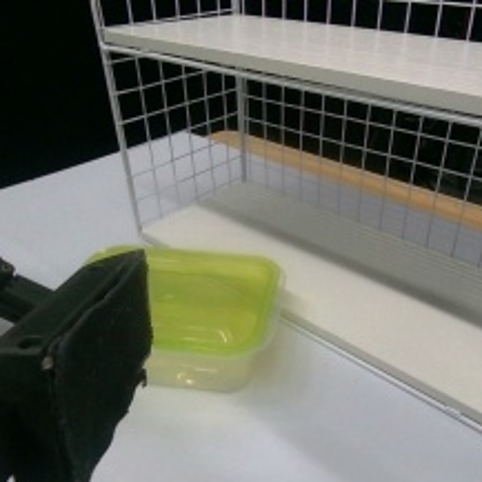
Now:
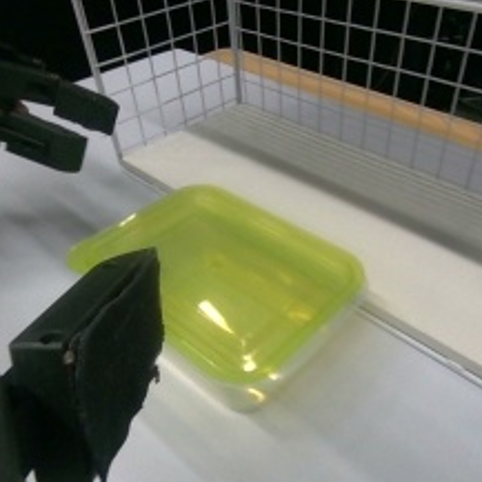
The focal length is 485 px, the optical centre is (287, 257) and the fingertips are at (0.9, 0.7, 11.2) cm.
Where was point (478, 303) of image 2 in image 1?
[472, 357]
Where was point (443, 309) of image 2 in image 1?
[440, 363]
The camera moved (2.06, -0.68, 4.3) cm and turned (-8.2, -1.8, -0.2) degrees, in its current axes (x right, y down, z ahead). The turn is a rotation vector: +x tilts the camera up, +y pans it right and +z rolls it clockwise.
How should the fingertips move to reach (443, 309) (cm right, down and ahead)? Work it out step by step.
Match in image 1: (440, 363)
Lens distortion: small
Without the rotation = (440, 363) rotated by (8.2, 1.8, 0.2) degrees = (453, 293)
Shift in y = 293 - 309 = -16 px
Pixels from centre = 293 - 257 = 36 px
Depth = (focal length * move down - pixels from centre * move ahead) / shift = (485 * (-0.68) - 36 * 4.3) / (-16) = (-329.8 - 154.8) / (-16) = -484.6 / (-16) = 30.3 cm
Right of the camera = (x - centre x) * depth / focal length = (443 - 287) * 30.3 / 485 = 9.7 cm
Down from the camera = (y - centre y) * depth / focal length = (309 - 257) * 30.3 / 485 = 3.2 cm
Offset = (right, down, depth) - fingertips = (9.7, 3.2, 30.3) - (0.9, 0.7, 11.2) = (8.8, 2.5, 19.1) cm
Is that point where the fingertips would close? no
